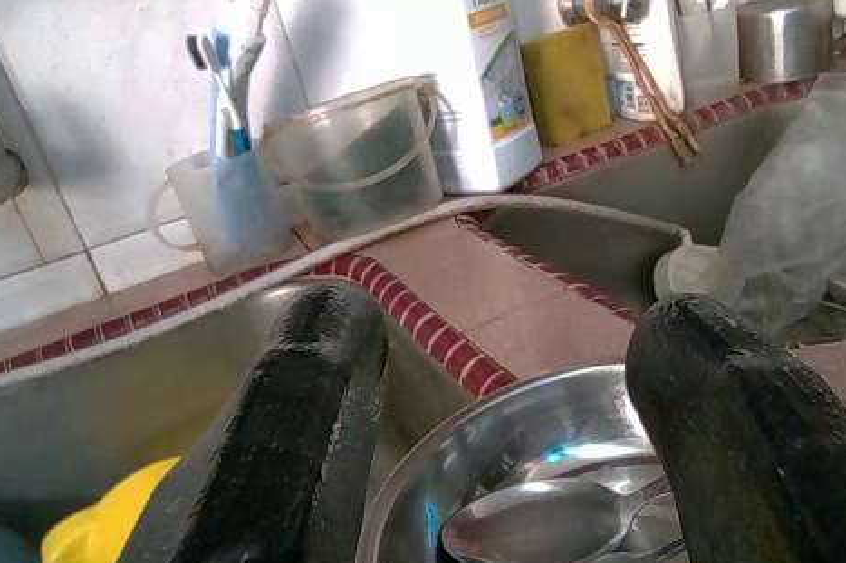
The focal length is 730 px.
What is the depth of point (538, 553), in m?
0.200
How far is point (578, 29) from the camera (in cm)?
59.9
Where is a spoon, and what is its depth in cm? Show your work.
Pixel: (538, 529)
Edge pixels: (441, 539), (632, 522)
Span in the image = √((632 - 441)² + (539 - 522)²) = 192 px
Actual span ≈ 5.4 cm
Distance from the camera = focal length · actual span / span in the image = 730 · 5.4 / 192 = 20.5 cm
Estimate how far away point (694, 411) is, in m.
0.084
